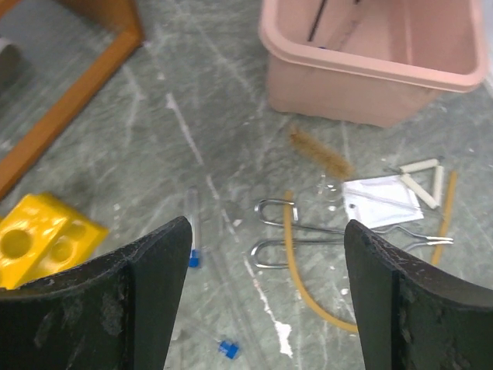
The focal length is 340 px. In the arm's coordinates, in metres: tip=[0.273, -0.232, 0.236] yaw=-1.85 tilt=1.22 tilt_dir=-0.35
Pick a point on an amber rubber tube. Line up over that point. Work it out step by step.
Amber rubber tube: pixel (344, 325)
Where the gripper would land: (235, 268)
Offset right in the picture ≈ 0.119 m
Offset up in the picture ≈ -0.057 m
Picture right, in the arm's axes = (cos(yaw), sin(yaw)) = (cos(-1.85), sin(-1.85)) = (-0.276, -0.961)
Picture up, in the arm's axes = (-sin(yaw), cos(yaw)) = (0.961, -0.276)
Move = offset right × picture right + offset up × picture up = 0.119 × (-0.276, -0.961) + (-0.057) × (0.961, -0.276) = (-0.088, -0.099) m
Goal = tip + move = (0.273, -0.232) + (-0.088, -0.099) = (0.185, -0.331) m
Distance to move = √((-0.088)² + (-0.099)²) = 0.132 m
Lined up before the move (within 0.02 m)? 0.132 ≥ 0.02, so no
